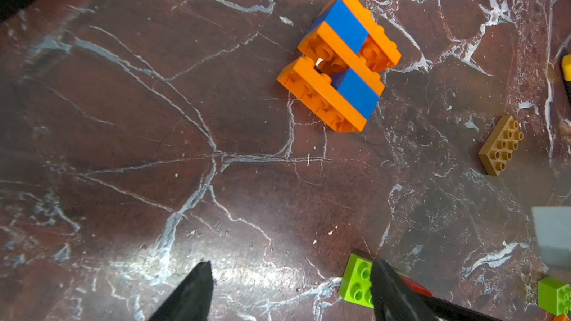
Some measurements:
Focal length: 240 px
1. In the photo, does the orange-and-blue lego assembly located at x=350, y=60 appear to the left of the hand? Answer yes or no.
no
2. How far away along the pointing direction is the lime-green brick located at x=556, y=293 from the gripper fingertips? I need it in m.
0.124 m
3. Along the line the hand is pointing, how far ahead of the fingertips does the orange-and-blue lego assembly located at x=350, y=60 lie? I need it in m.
0.106 m
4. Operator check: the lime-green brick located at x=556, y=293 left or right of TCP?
right
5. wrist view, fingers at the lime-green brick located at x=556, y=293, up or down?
down
